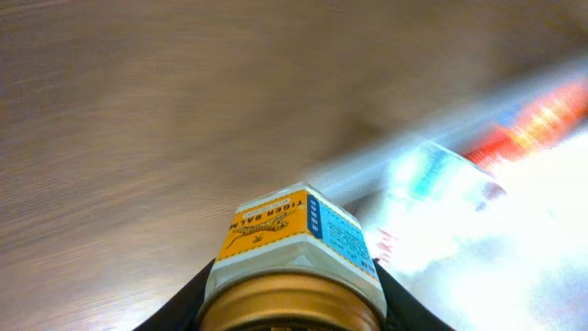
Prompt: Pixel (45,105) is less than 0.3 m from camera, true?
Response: yes

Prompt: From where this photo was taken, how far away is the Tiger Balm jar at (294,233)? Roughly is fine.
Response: Estimated at 0.07 m.

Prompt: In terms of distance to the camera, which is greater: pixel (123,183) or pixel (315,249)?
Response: That would be pixel (123,183).

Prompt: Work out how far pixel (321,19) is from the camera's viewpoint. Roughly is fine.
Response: It's roughly 0.23 m from the lens.

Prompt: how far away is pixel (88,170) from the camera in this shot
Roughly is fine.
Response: Its depth is about 0.23 m.

